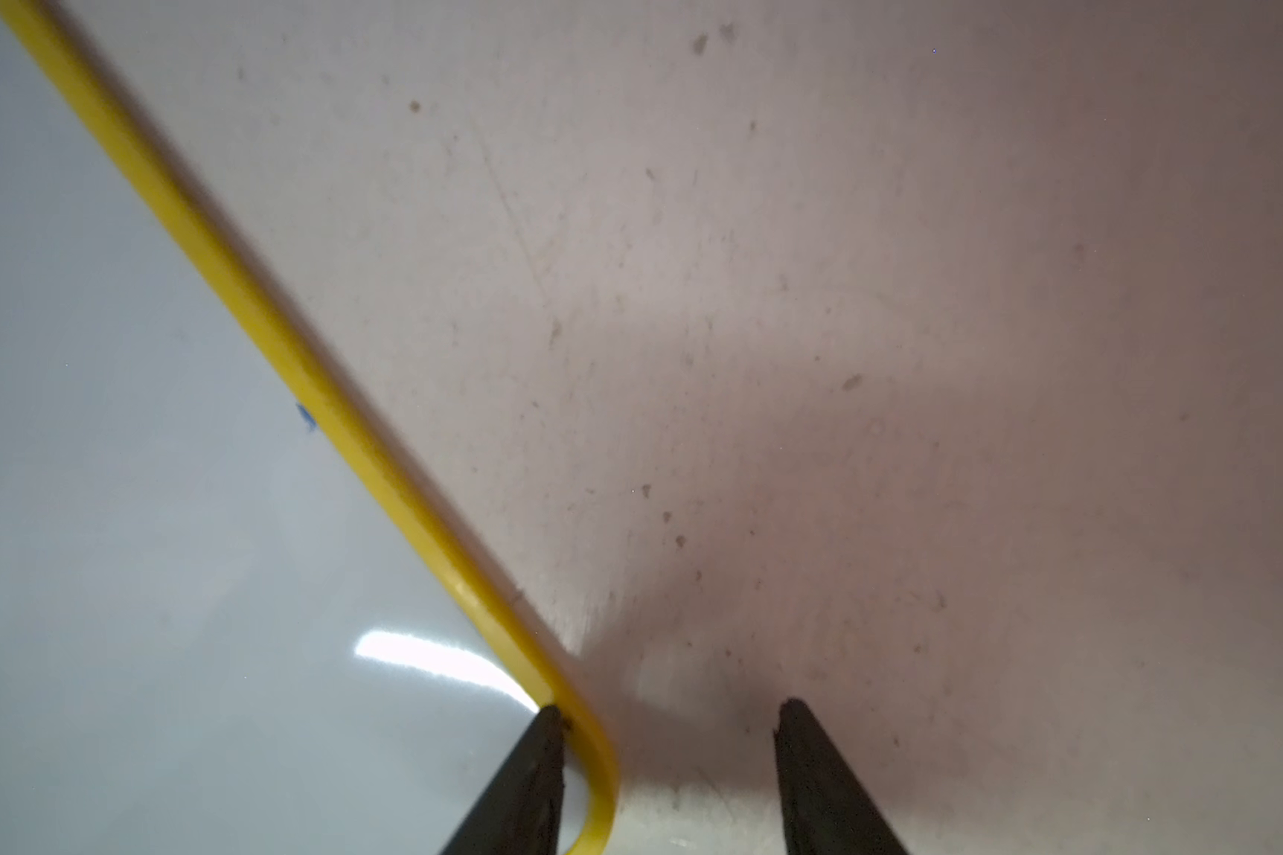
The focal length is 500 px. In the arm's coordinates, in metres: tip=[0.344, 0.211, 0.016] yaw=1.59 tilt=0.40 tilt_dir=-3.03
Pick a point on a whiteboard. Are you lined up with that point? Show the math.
Whiteboard: pixel (258, 711)
Where the gripper would land: (685, 698)
Gap right in the picture: about -0.090 m
Gap up in the picture: about -0.003 m
Picture right, in the arm's axes = (cos(yaw), sin(yaw)) = (cos(1.59), sin(1.59)) = (-0.019, 1.000)
Picture up, in the arm's axes = (-sin(yaw), cos(yaw)) = (-1.000, -0.019)
Move = gap right * picture right + gap up * picture up = -0.090 * (-0.019, 1.000) + (-0.003) * (-1.000, -0.019) = (0.005, -0.090) m
New position = tip + move = (0.344, 0.211) + (0.005, -0.090) = (0.349, 0.121) m
Length of the move = sqrt(0.005^2 + (-0.090)^2) = 0.090 m
Lined up (within 0.02 m)? 0.090 >= 0.02, so no
